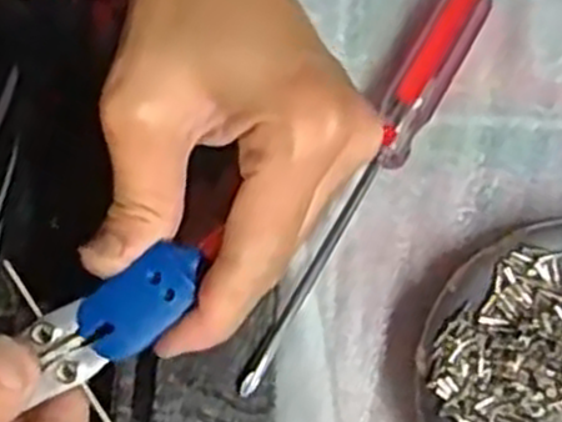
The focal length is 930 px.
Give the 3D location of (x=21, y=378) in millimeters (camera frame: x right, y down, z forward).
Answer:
(-73, 48, 263)

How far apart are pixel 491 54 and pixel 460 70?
0.047ft

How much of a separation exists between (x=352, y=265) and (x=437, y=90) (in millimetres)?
73

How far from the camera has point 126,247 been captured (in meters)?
0.268

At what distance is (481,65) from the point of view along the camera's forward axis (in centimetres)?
36.3

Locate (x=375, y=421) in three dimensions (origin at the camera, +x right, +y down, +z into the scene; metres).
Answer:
(0.033, 0.073, 0.314)

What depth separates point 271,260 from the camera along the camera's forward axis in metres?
0.258

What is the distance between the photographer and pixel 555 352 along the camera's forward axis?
1.017ft

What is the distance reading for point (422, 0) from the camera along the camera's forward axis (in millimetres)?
375

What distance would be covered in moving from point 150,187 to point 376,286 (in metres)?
0.103

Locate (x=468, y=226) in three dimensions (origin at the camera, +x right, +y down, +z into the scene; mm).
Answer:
(69, 6, 339)

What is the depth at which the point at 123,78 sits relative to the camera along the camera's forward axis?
0.829 feet

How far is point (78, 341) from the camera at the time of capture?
0.892 feet

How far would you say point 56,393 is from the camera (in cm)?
27.2

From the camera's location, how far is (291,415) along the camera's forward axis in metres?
0.300

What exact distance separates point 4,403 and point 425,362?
13.4 cm

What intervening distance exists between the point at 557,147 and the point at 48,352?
0.663 ft
